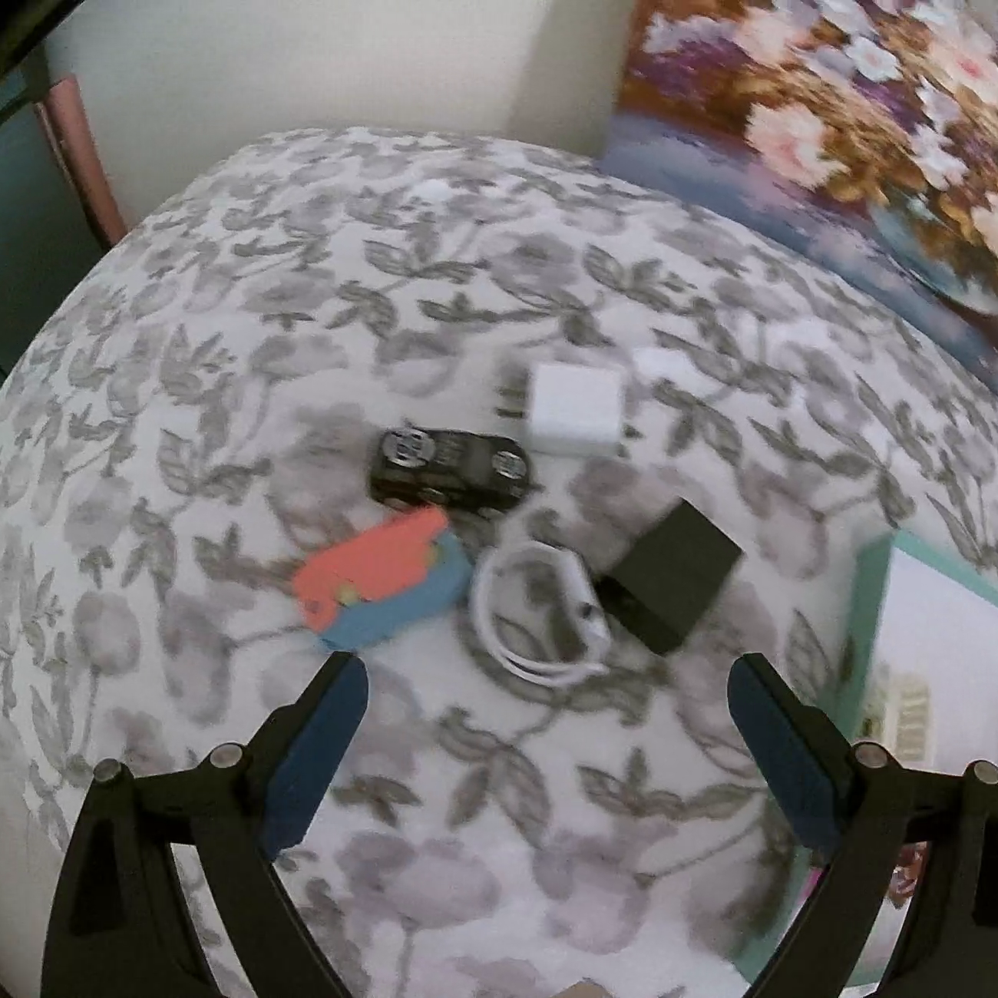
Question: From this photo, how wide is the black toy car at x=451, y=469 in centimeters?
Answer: Best guess: 3.3 cm.

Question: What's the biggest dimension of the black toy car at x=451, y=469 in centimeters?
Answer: My estimate is 6.9 cm.

